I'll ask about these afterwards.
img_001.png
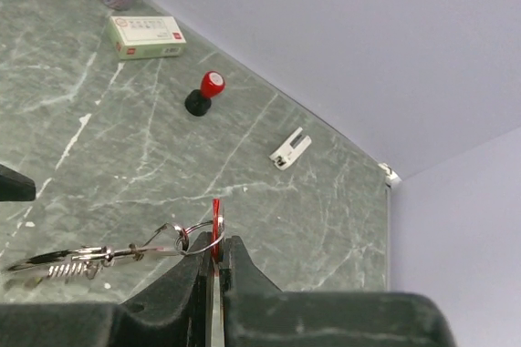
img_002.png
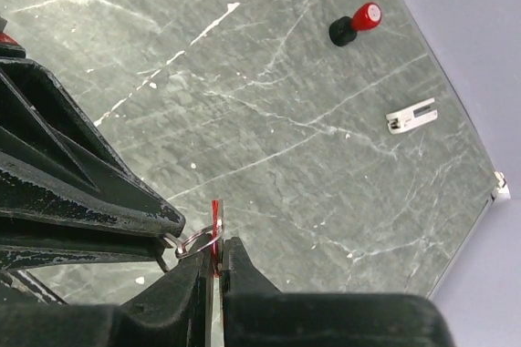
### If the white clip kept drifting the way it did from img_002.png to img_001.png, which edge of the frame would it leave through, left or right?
Left.

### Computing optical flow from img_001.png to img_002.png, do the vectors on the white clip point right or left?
Right.

